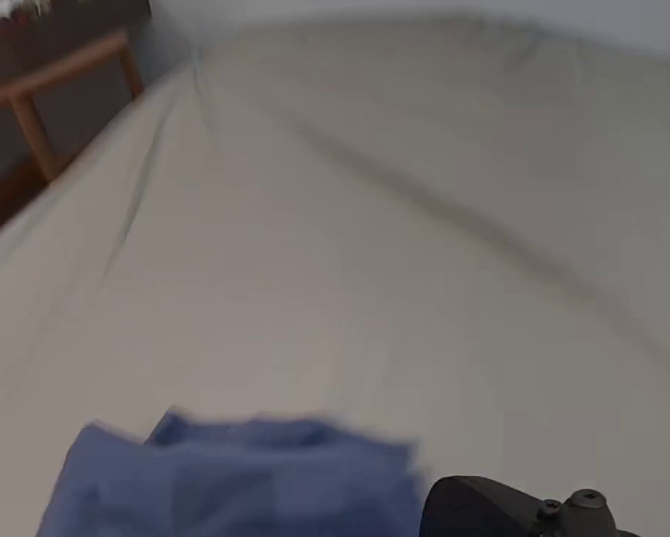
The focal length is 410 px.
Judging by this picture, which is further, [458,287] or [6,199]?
[6,199]

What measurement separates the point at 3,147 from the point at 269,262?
1804mm

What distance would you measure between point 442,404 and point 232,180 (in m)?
0.370

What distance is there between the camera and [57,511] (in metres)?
0.171

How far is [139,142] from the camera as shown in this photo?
631 mm

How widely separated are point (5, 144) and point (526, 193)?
6.528ft

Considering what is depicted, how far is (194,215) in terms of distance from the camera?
1.509 feet

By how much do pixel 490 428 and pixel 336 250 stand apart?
217 mm

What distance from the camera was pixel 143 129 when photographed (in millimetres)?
665

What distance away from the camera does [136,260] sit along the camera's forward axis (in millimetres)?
407

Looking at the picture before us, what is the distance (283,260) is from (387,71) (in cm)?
58.4

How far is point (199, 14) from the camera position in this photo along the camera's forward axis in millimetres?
1147

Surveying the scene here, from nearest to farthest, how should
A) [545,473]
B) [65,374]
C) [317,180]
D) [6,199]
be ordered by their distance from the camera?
[545,473], [65,374], [317,180], [6,199]

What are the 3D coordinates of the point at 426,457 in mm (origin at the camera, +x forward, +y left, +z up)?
(263, -68, -124)

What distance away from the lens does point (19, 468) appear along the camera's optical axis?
23.0cm

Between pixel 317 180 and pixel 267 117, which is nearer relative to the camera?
pixel 317 180

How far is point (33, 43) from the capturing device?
696 mm

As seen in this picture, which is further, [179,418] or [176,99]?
[176,99]

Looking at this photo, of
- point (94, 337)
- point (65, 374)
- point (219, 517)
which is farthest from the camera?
point (94, 337)

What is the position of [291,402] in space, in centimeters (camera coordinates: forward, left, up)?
(29.2, 2.8, -9.7)

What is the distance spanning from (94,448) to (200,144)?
1.666ft

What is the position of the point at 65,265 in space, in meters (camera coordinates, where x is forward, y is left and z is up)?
(0.404, 0.307, 0.004)

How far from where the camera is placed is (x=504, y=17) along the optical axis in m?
1.060
